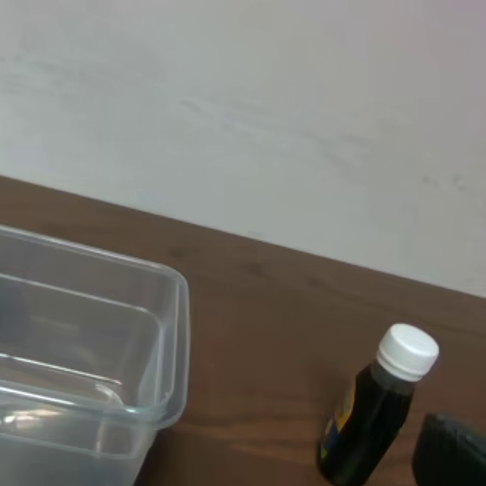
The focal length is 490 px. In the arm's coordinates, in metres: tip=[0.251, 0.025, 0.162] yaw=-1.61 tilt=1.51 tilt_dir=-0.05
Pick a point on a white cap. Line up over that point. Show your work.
White cap: at (409, 347)
Spot straight below the gripper: below the picture
Gap right in the picture ~ 0.150 m
Gap up in the picture ~ 0.158 m
Picture right, in the arm's axes = (cos(yaw), sin(yaw)) = (cos(-1.61), sin(-1.61)) = (-0.039, -0.999)
Picture up, in the arm's axes = (-sin(yaw), cos(yaw)) = (0.999, -0.039)
Move = gap right * picture right + gap up * picture up = 0.150 * (-0.039, -0.999) + 0.158 * (0.999, -0.039) = (0.152, -0.156) m
New position = tip + move = (0.251, 0.025) + (0.152, -0.156) = (0.403, -0.131) m
Distance to move = sqrt(0.152**2 + (-0.156)**2) = 0.218 m
Lined up to begin with (within 0.02 m)? 0.218 >= 0.02, so no
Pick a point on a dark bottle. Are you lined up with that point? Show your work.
Dark bottle: at (365, 423)
Spot straight below the gripper: below the picture
Gap right in the picture ~ 0.143 m
Gap up in the picture ~ 0.152 m
Picture right, in the arm's axes = (cos(yaw), sin(yaw)) = (cos(-1.61), sin(-1.61)) = (-0.039, -0.999)
Picture up, in the arm's axes = (-sin(yaw), cos(yaw)) = (0.999, -0.039)
Move = gap right * picture right + gap up * picture up = 0.143 * (-0.039, -0.999) + 0.152 * (0.999, -0.039) = (0.146, -0.149) m
New position = tip + move = (0.251, 0.025) + (0.146, -0.149) = (0.397, -0.124) m
Distance to move = sqrt(0.146**2 + (-0.149)**2) = 0.209 m
Lined up (within 0.02 m)? 0.209 >= 0.02, so no
